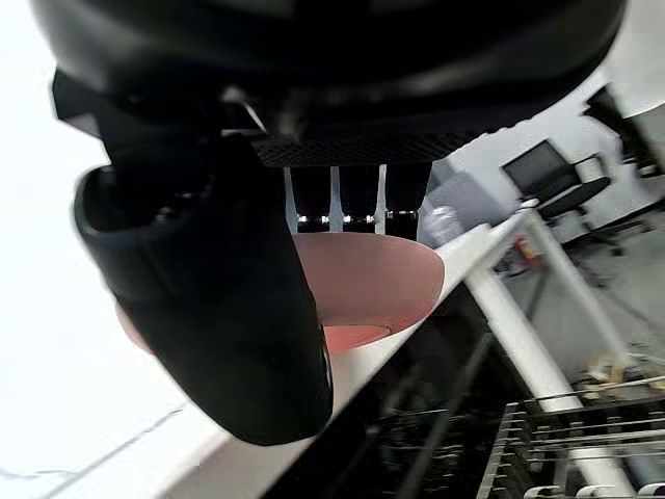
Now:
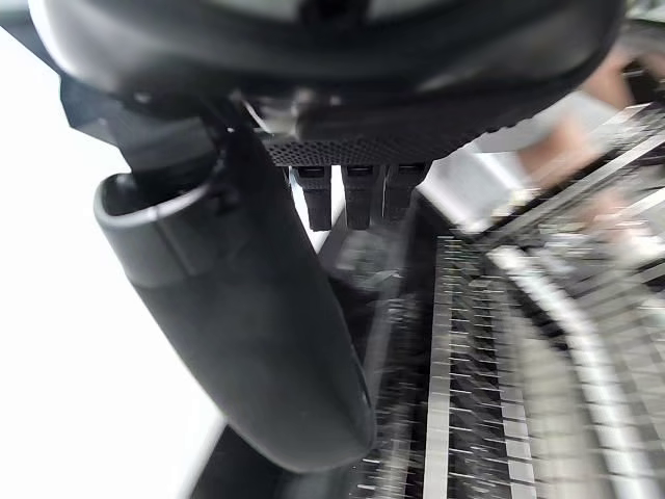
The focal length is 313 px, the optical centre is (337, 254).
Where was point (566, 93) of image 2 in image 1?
on the gripper
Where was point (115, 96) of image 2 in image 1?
on the gripper
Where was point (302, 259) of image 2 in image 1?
on the gripper
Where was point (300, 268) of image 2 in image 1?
on the gripper
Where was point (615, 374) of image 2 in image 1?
out of view
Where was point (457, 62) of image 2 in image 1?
on the gripper
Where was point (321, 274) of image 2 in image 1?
on the gripper
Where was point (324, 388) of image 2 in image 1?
on the gripper
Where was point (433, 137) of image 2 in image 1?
on the gripper
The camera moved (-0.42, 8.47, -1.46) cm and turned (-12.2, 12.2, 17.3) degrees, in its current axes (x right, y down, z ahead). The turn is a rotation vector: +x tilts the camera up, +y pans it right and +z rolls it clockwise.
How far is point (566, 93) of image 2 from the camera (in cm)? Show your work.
In image 1: it moves with the camera, so can't triangulate
Depth ≈ 5.0 cm
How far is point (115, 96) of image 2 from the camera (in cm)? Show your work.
In image 1: it moves with the camera, so can't triangulate
Depth ≈ 4.6 cm
